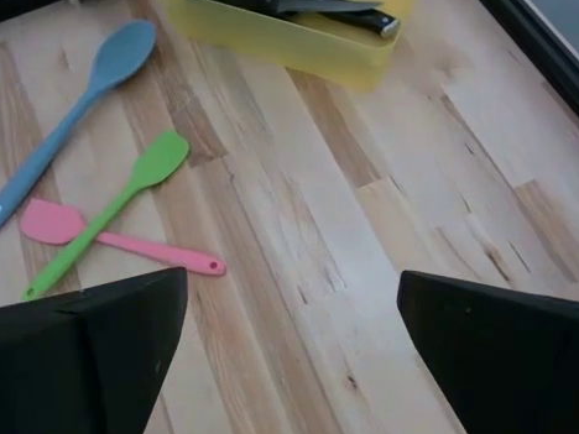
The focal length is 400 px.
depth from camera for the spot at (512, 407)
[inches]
3.1 inches, roughly.
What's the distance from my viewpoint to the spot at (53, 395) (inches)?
I'd estimate 2.1 inches.
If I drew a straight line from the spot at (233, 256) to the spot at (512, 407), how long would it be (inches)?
Around 11.5 inches.
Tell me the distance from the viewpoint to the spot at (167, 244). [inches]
Depth: 14.2 inches.
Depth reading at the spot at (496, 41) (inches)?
That's 17.1 inches.
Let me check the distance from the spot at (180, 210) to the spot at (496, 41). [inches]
I'd say 14.6 inches.
